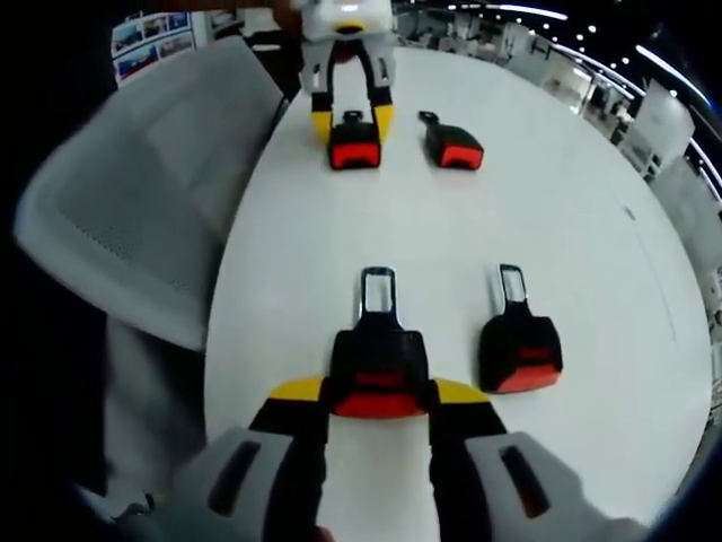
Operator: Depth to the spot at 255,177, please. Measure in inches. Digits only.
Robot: 8.7
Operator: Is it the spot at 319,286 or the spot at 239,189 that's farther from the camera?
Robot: spot at 239,189
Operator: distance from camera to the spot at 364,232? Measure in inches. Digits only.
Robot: 7.1
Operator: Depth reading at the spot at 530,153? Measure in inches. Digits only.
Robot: 10.4
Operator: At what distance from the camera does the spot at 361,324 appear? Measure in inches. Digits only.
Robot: 5.2
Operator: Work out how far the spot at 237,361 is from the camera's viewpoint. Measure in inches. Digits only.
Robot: 5.2
